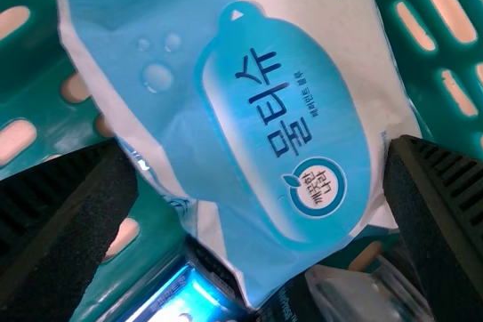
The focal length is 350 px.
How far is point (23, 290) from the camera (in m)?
0.063
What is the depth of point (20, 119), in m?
0.128
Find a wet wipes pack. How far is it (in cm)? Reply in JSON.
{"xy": [232, 60], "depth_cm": 10.0}
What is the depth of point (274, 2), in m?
0.100
